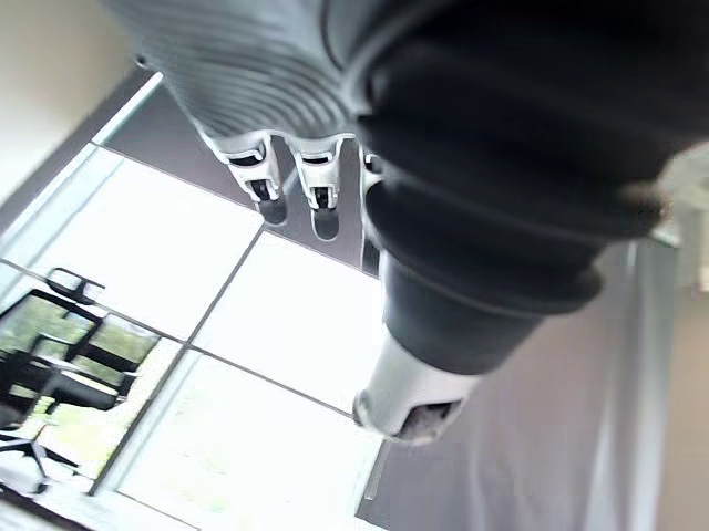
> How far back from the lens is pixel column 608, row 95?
Close to 1.6 in.
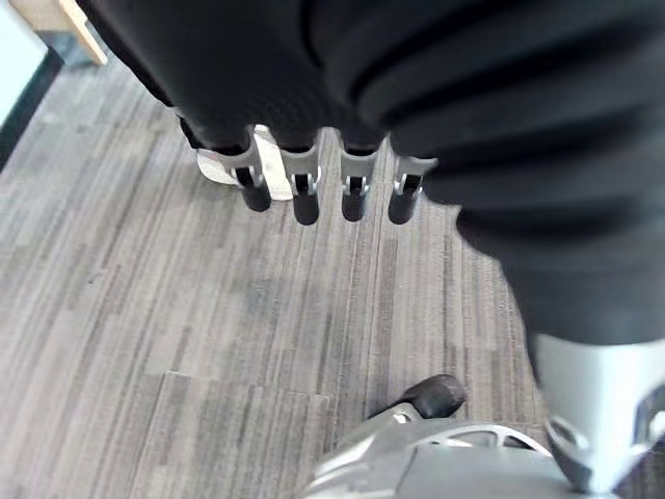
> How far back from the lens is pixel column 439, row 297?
Close to 23.6 in.
